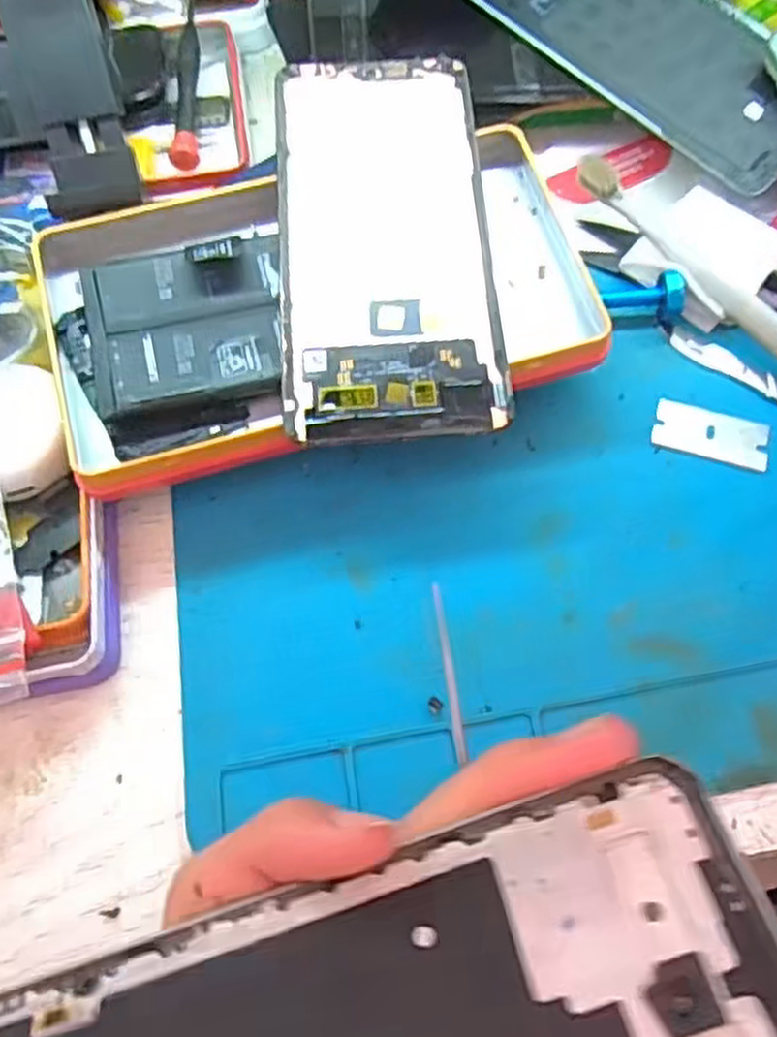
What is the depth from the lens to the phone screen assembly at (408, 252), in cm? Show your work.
Edge pixels: (373, 62), (401, 437)
Physical size parallel to the image plane ≈ 12.7 cm
Size in the image = √((401 − 373)² + (437 − 62)²) = 376 px
Focal length ≈ 770 px
Depth = focal length × physical size ÷ size in the image = 770 × 12.7 ÷ 376 = 26.0 cm
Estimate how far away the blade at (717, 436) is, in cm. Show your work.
Edge pixels: (653, 424), (768, 455)
Physical size parallel to the image plane ≈ 4.1 cm
Size in the image = √((768 − 653)² + (455 − 424)²) = 119 px
Depth = focal length × physical size ÷ size in the image = 770 × 4.1 ÷ 119 = 26.5 cm
